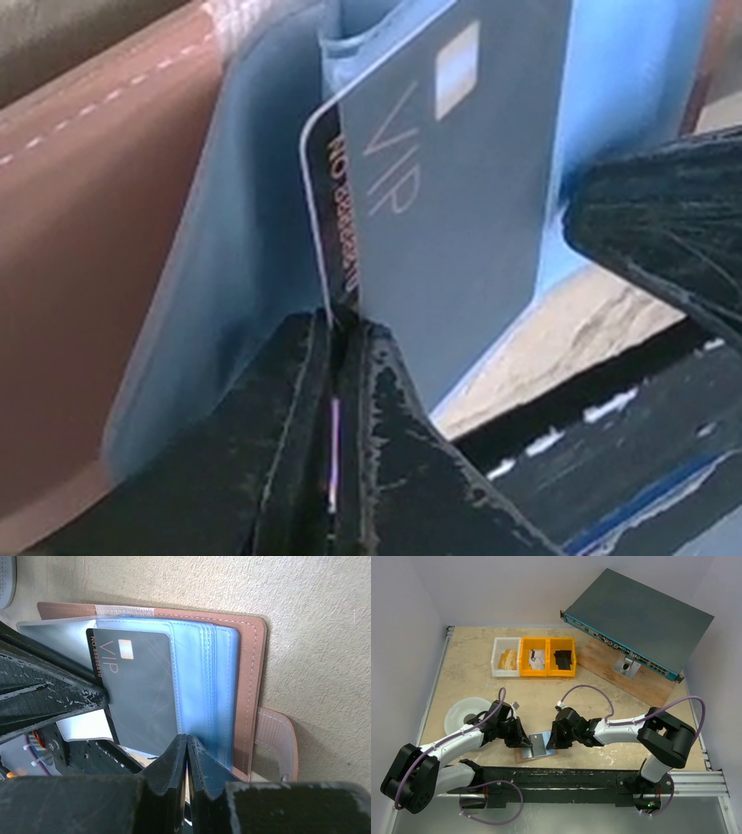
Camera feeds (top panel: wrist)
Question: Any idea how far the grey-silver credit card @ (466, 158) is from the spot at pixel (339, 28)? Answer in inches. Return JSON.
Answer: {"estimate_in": 1.3}

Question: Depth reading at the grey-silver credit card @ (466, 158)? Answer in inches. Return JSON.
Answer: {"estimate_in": 6.1}

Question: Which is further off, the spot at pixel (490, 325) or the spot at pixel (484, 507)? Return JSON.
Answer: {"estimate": "spot at pixel (490, 325)"}

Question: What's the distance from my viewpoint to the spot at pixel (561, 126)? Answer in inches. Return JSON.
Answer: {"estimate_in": 6.8}

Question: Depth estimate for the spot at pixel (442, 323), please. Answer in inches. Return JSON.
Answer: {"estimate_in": 7.0}

